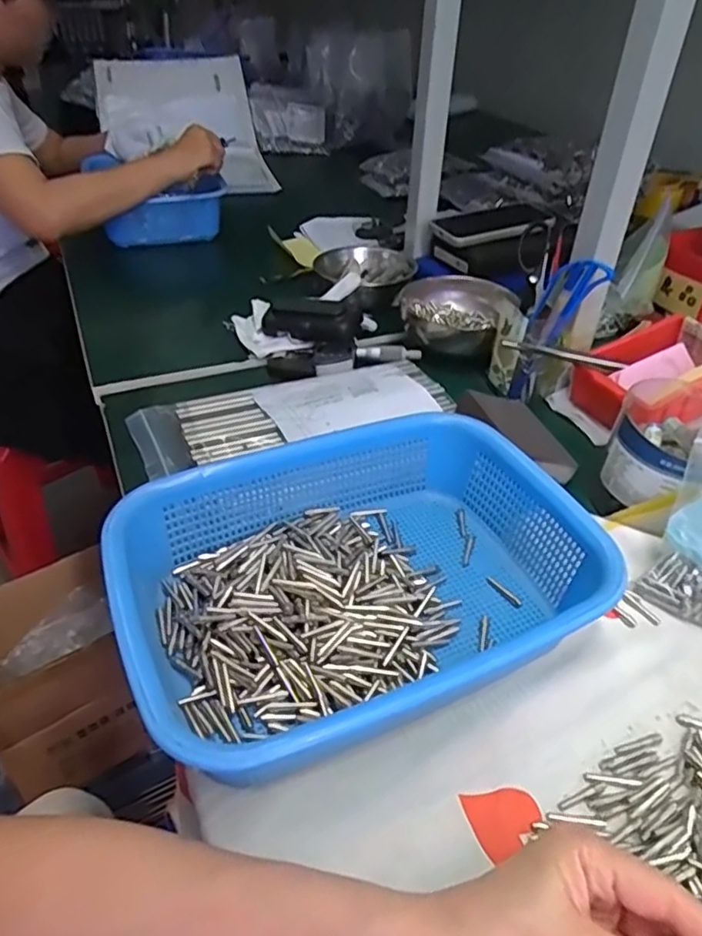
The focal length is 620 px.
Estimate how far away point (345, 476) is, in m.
0.36
